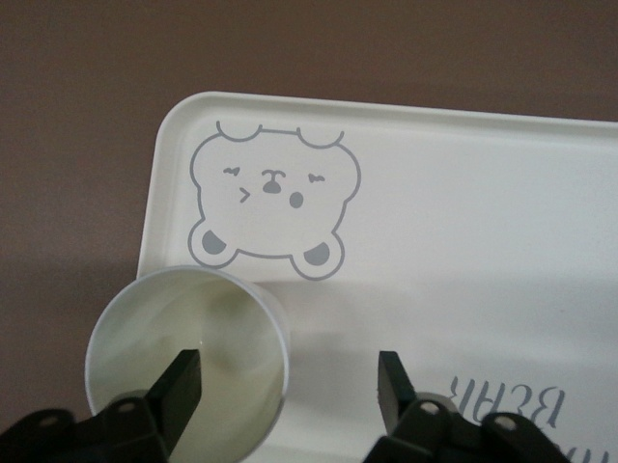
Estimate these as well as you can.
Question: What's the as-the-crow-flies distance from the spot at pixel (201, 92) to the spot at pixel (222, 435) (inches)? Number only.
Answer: 7.7

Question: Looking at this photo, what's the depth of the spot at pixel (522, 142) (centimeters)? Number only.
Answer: 21.7

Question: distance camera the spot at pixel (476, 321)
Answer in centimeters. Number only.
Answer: 21.1

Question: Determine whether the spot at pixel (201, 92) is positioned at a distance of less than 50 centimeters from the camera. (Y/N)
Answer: Y

